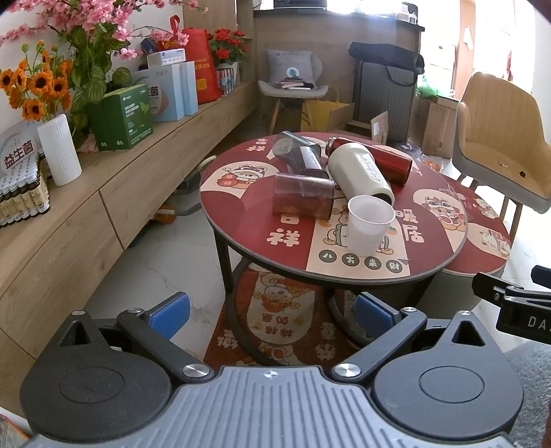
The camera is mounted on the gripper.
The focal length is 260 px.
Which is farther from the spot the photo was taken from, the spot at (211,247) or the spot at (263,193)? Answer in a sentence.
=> The spot at (211,247) is the farther one.
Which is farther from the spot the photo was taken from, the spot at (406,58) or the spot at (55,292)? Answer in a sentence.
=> The spot at (406,58) is the farther one.
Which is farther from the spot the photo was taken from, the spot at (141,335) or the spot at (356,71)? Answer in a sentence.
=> The spot at (356,71) is the farther one.
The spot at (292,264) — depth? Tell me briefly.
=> Maybe 0.331 m.
